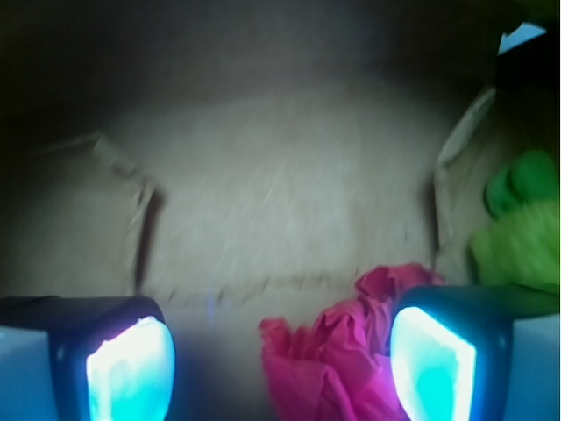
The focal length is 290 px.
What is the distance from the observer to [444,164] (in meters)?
0.09

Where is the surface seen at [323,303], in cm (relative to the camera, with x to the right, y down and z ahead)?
(1.9, 3.0, 9.6)

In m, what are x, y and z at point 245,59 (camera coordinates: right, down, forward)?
(-0.008, -0.058, 0.106)

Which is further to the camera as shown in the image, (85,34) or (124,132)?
(124,132)

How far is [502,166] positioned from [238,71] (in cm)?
10.3

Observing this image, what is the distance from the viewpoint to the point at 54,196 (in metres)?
0.10

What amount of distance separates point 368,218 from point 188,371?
7.9cm

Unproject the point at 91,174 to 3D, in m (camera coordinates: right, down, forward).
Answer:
(-0.062, -0.014, 0.099)

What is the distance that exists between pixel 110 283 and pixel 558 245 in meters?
0.13

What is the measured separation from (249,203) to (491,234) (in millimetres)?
78

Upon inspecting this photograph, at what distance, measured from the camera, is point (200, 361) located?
9.2cm

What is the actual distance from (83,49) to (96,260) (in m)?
0.07

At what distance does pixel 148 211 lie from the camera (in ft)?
0.34

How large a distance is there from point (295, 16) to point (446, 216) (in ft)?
0.28

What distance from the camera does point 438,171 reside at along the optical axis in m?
0.09

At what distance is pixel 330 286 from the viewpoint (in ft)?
0.32

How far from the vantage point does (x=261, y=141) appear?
0.360 feet

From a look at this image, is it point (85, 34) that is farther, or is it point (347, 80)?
point (347, 80)

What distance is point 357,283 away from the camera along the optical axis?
0.10 metres

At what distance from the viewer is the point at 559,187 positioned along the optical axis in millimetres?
78
